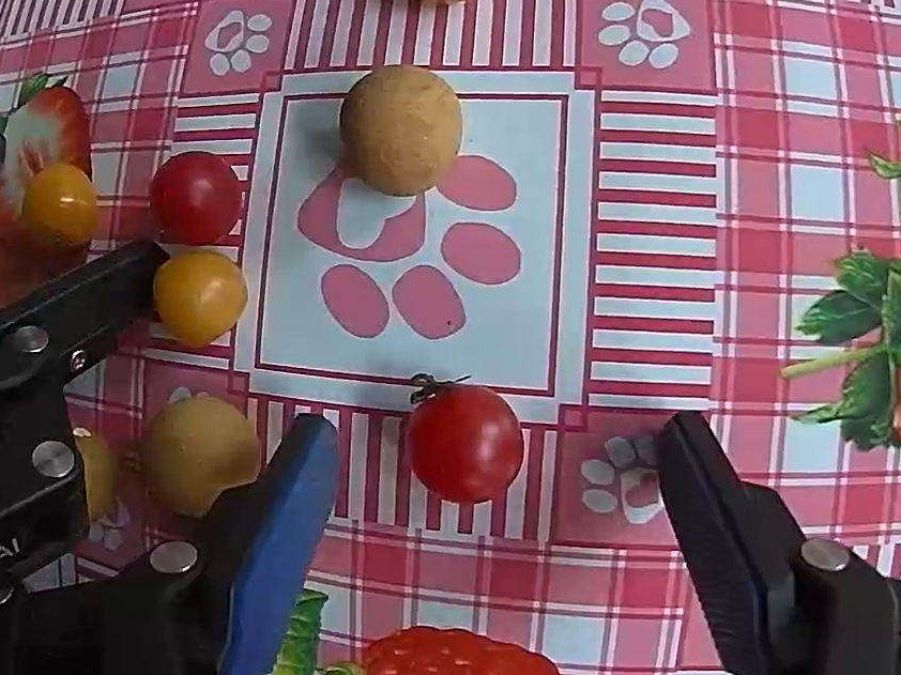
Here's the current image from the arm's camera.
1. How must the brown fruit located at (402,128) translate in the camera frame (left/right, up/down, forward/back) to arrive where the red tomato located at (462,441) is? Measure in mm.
11 to the right, then 55 down, then 6 back
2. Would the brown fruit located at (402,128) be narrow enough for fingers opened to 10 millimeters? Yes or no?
no
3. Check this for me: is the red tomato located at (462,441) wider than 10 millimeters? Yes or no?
yes
